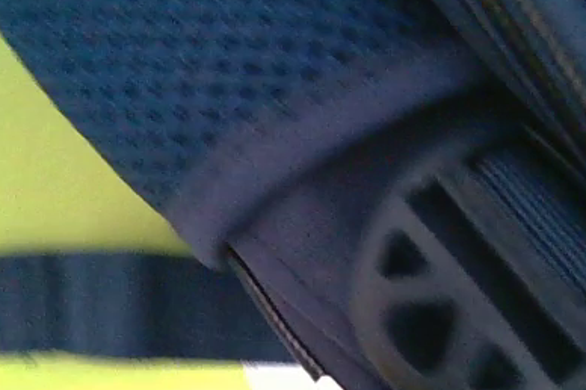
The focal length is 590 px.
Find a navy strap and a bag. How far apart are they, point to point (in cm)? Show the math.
Navy strap: pixel (88, 304), depth ≈ 13.6 cm
Bag: pixel (491, 160), depth ≈ 6.5 cm
Difference across the image ≈ 7.6 cm
Depth difference = 13.6 - 6.5 = 7.1 cm
Total distance = √(difference across the image² + depth difference²) = √(7.6² + 7.1²) = 10.4 cm
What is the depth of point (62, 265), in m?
0.136
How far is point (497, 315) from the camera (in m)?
0.060
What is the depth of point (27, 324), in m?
0.139
